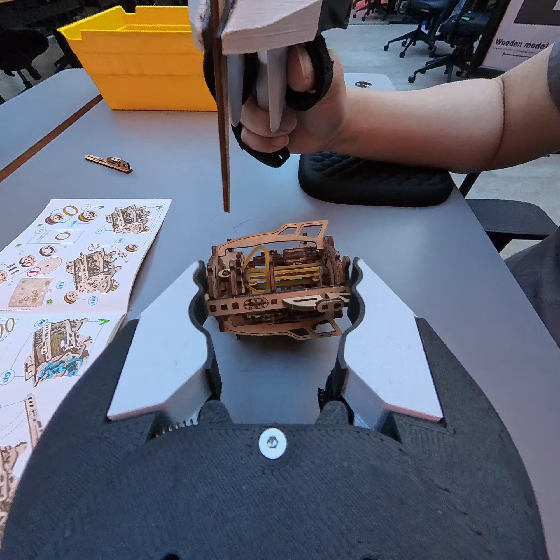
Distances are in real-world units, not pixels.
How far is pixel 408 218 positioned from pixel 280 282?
19.7 cm

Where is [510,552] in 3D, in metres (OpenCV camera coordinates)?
(0.039, 0.046, 0.040)

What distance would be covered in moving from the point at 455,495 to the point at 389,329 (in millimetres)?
45

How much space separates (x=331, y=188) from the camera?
26.8 centimetres

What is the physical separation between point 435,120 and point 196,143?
314 millimetres

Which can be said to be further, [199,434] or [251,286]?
[251,286]

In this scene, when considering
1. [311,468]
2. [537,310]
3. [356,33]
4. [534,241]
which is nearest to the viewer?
[311,468]

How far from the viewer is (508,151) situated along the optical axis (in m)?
0.268

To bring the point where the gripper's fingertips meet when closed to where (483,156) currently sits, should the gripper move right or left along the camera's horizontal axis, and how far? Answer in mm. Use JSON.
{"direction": "right", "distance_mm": 236}

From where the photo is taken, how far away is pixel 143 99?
40.8 cm

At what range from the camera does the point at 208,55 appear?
0.446 feet

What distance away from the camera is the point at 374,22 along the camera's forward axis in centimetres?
426.2

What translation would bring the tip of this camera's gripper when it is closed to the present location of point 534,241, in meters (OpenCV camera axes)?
(1.272, -0.179, 1.022)

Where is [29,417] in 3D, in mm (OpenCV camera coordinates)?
(-161, 88, 150)

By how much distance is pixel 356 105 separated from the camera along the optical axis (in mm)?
228

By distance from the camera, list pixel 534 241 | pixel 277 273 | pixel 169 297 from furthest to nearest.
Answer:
pixel 534 241 → pixel 277 273 → pixel 169 297

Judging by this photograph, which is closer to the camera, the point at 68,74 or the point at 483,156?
the point at 483,156

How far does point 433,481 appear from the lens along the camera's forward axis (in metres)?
0.045

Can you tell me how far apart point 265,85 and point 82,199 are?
0.258 meters

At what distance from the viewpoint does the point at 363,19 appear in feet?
14.235

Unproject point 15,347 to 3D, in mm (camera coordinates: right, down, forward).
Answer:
(-195, 49, 172)

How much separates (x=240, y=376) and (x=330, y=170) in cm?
24.8

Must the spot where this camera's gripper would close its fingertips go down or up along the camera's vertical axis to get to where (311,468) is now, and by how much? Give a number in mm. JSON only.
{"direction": "down", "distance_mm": 52}

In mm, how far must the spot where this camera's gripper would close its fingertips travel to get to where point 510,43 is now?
760

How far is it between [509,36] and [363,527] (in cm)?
84.4

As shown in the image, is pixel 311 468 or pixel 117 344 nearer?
pixel 311 468

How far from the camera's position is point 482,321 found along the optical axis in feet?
0.627
